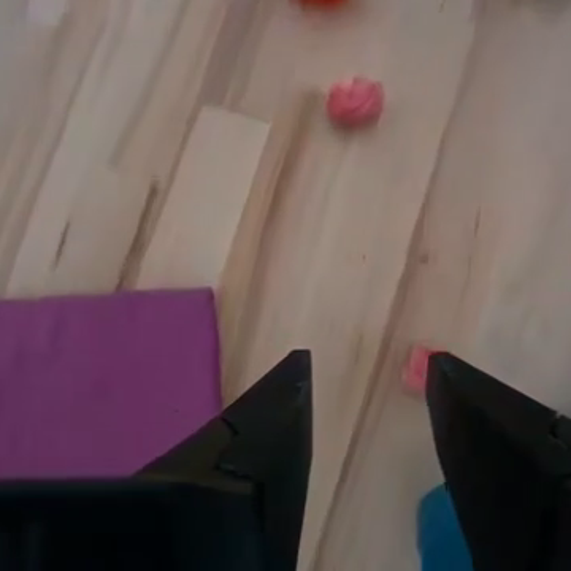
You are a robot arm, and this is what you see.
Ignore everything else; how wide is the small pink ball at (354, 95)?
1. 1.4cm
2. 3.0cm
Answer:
2
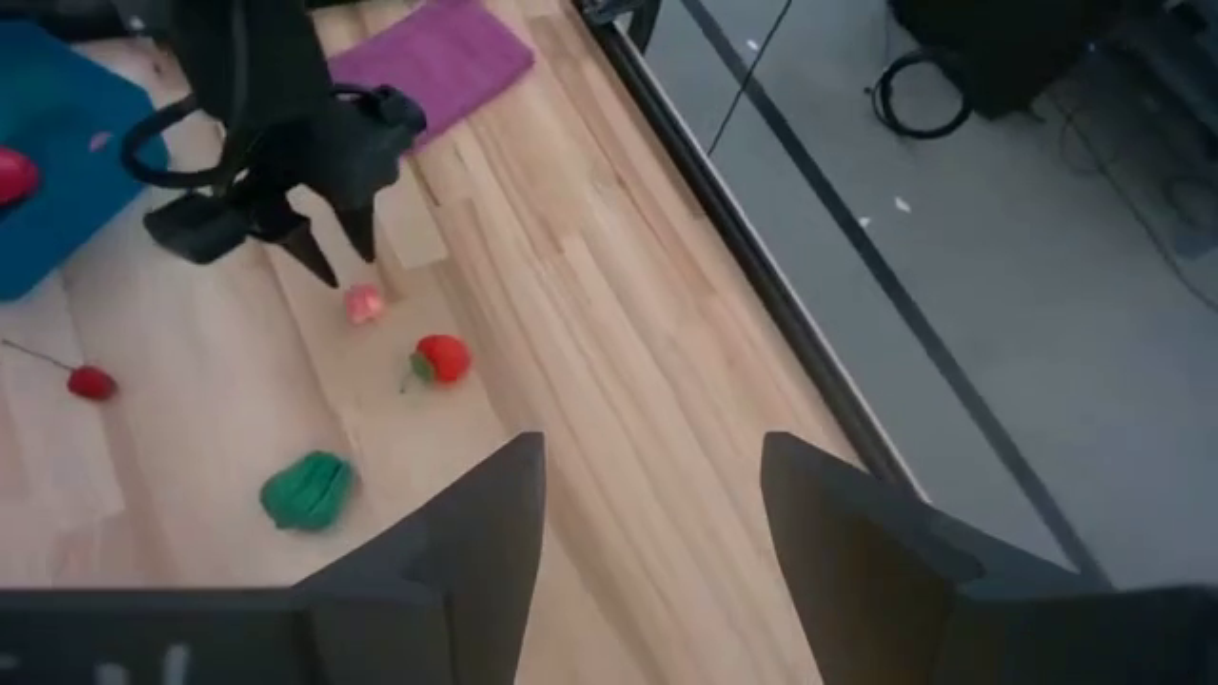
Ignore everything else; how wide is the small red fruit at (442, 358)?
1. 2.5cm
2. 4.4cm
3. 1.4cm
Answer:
2
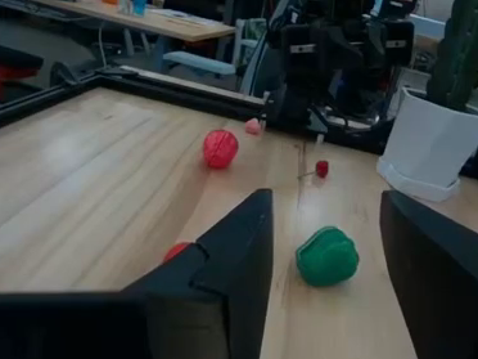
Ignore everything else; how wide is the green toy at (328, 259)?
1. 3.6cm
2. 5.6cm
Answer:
2
